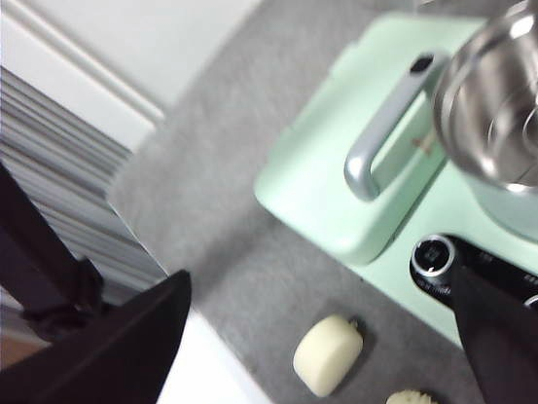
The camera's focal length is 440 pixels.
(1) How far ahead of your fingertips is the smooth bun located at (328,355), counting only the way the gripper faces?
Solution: 7.3 inches.
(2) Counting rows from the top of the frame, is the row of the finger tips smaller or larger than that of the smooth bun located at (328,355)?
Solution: Smaller.
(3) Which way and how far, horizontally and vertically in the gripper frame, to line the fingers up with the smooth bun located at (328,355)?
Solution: Right 0.3 inches / down 7.9 inches.
